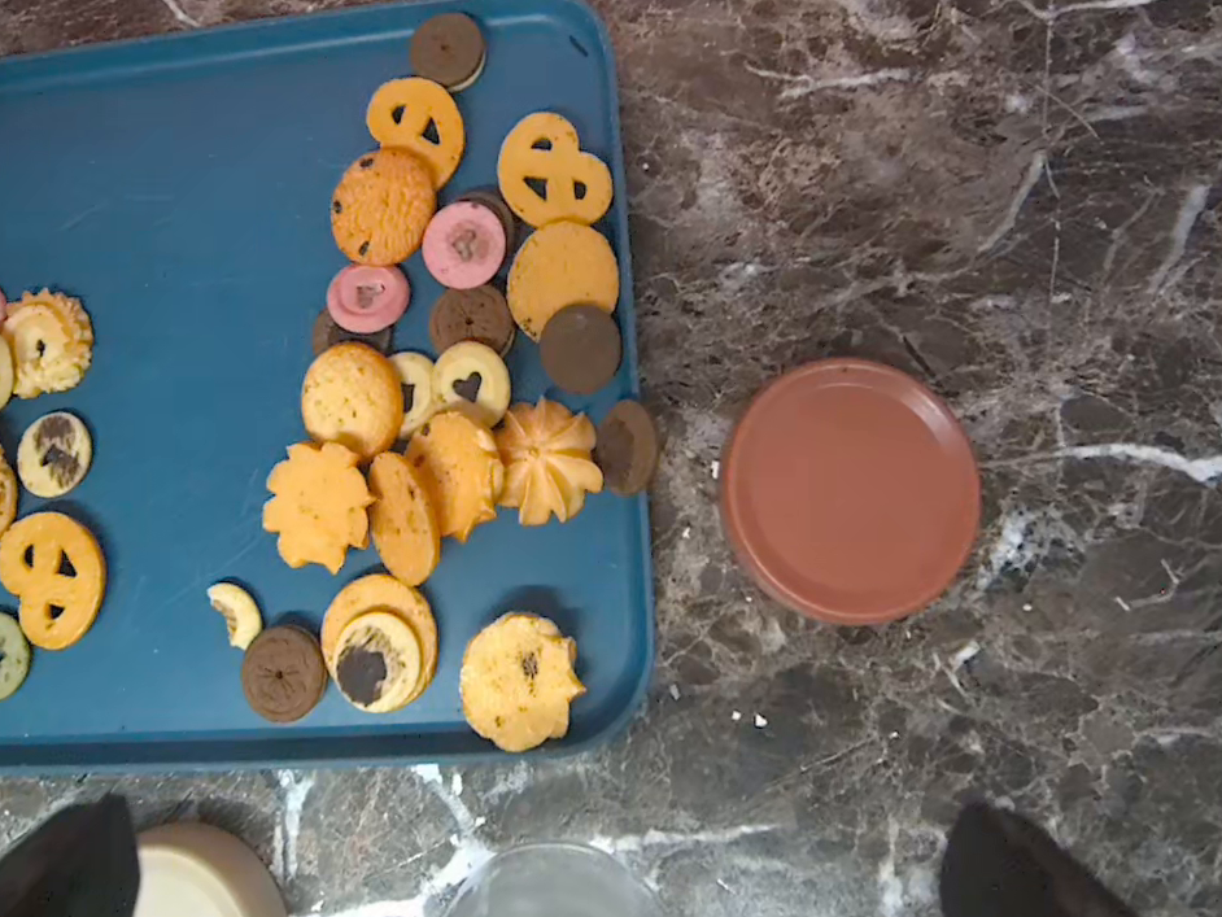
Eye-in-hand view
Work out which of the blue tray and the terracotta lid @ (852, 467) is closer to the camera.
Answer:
the terracotta lid
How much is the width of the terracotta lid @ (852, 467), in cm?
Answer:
8.2 cm
